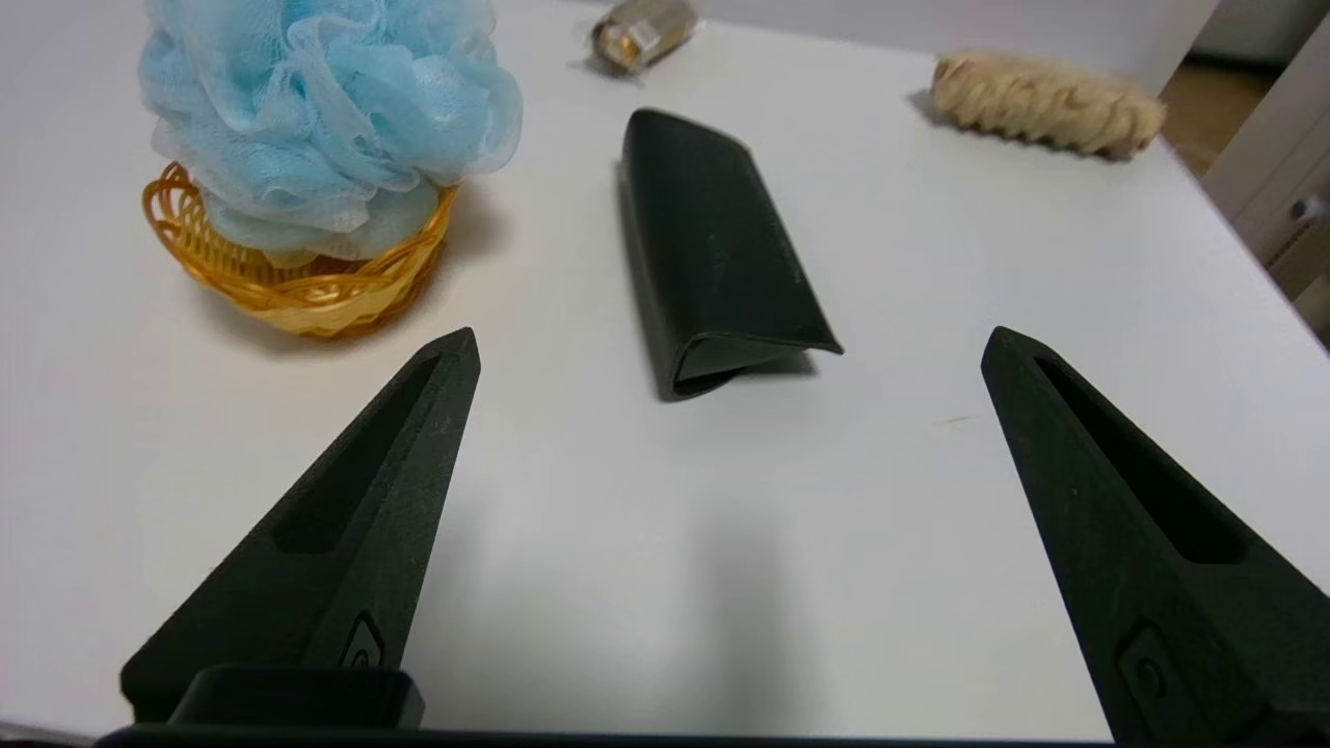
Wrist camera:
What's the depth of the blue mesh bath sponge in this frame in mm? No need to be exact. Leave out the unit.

226

